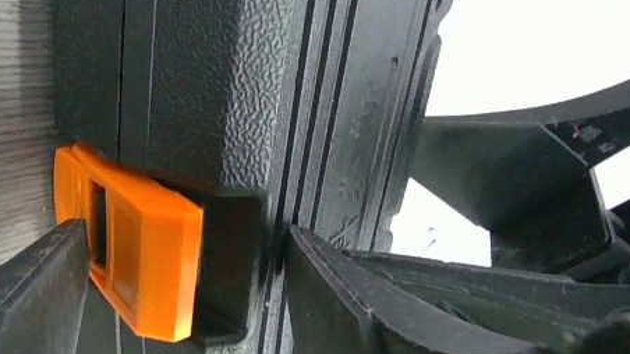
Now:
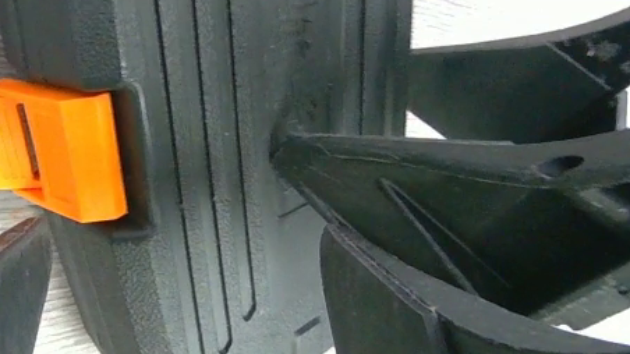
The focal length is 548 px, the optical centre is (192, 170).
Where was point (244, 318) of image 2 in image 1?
out of view
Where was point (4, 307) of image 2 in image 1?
on the gripper
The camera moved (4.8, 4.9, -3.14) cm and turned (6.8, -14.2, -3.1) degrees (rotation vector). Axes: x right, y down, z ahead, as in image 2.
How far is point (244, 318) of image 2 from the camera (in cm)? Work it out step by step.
Same point in image 1: out of view, so can't triangulate
Estimated depth ≈ 18.9 cm
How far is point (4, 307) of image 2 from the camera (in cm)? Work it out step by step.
Same point in image 1: it moves with the camera, so can't triangulate
Estimated depth ≈ 11.3 cm
